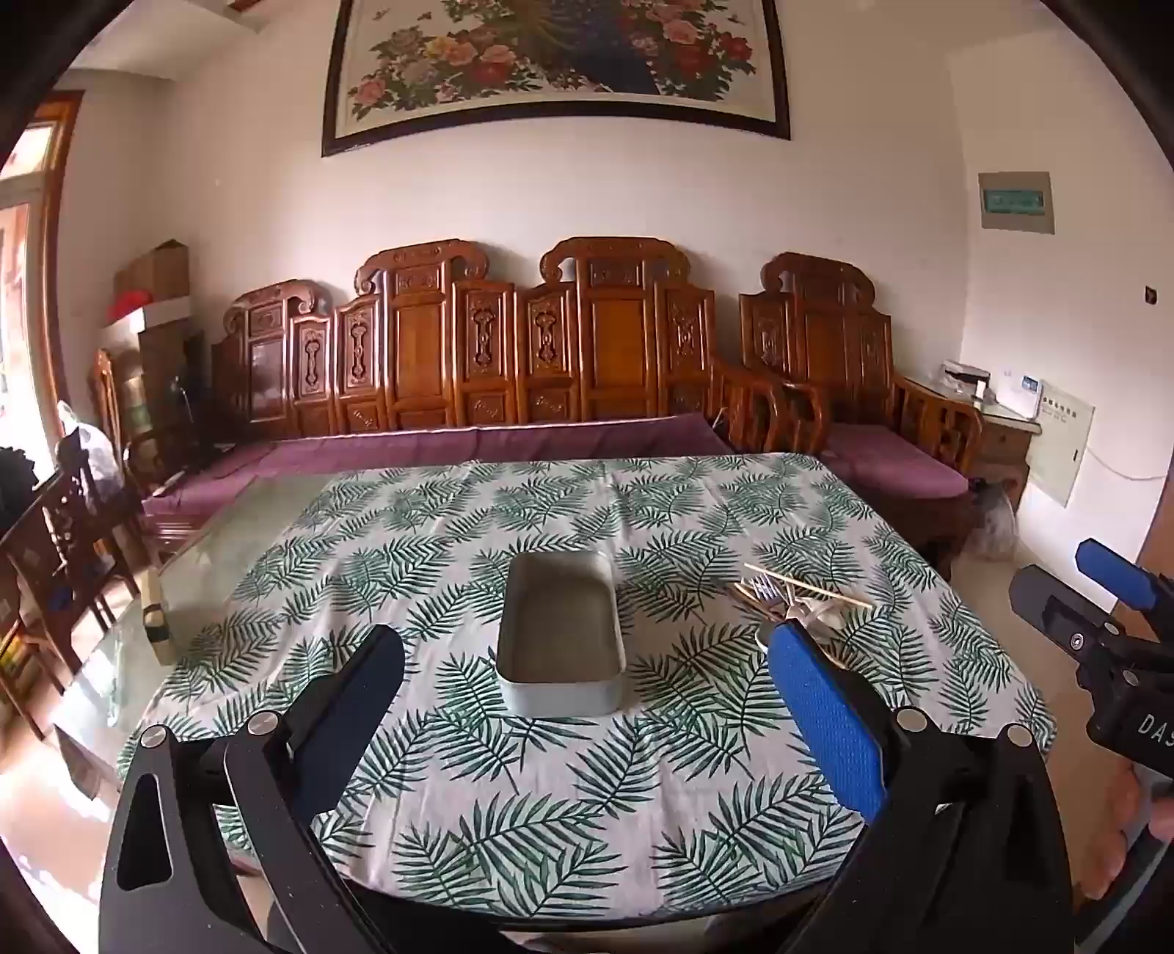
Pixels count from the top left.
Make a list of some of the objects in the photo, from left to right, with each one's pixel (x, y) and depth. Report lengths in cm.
1. carved wooden armchair: [271, 366]; 145.6 cm
2. purple seat cushion: [361, 445]; 137.4 cm
3. carved wooden sofa: [433, 359]; 147.9 cm
4. grey rectangular container: [560, 653]; 47.0 cm
5. carved wooden armchair: [614, 328]; 147.2 cm
6. green leaf tablecloth: [704, 793]; 31.6 cm
7. purple seat cushion: [876, 458]; 117.9 cm
8. carved wooden armchair: [909, 450]; 126.5 cm

